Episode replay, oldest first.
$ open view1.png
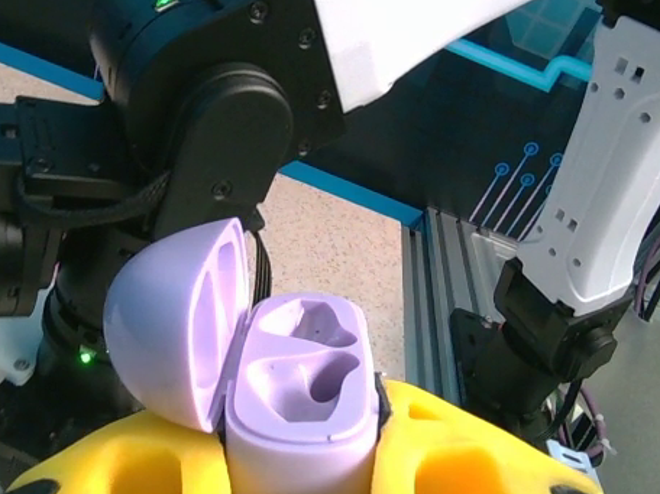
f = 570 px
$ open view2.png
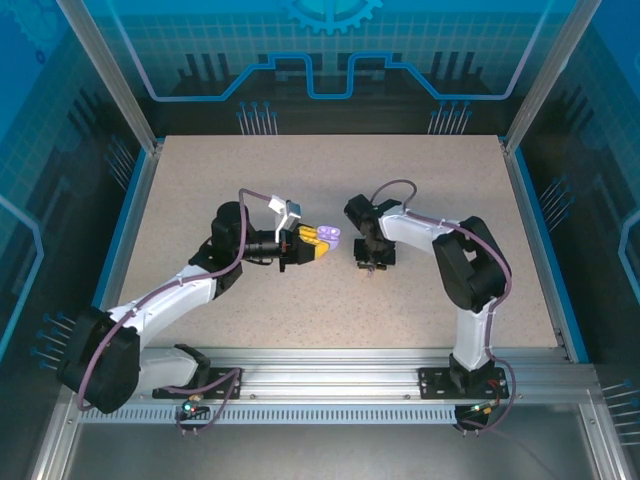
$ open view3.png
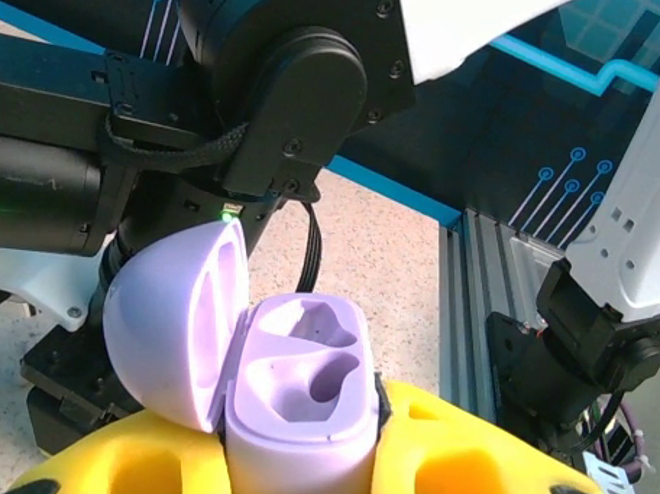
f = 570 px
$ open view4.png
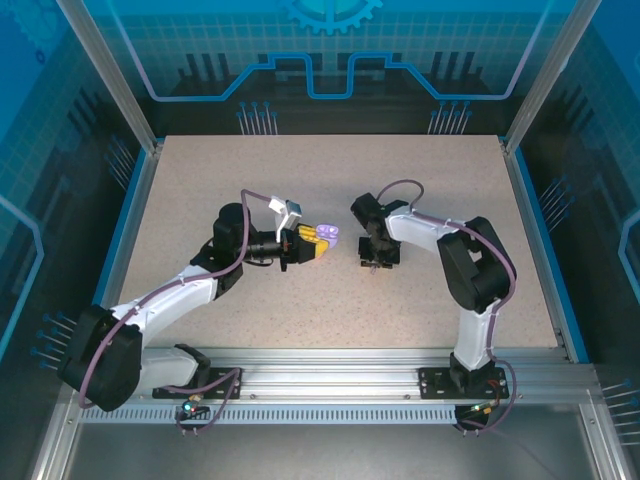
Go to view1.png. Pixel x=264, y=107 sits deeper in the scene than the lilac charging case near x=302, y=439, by 3 inches.
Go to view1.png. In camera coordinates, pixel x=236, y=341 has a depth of 3 inches.
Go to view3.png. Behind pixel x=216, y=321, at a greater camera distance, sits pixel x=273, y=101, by 3 inches.
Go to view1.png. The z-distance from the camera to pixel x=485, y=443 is 3 inches.
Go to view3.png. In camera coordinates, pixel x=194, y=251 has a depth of 3 inches.
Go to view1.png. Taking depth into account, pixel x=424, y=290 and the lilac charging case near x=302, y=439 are 22 inches apart.
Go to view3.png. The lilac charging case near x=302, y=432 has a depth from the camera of 3 inches.
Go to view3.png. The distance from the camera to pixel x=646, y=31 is 24 inches.
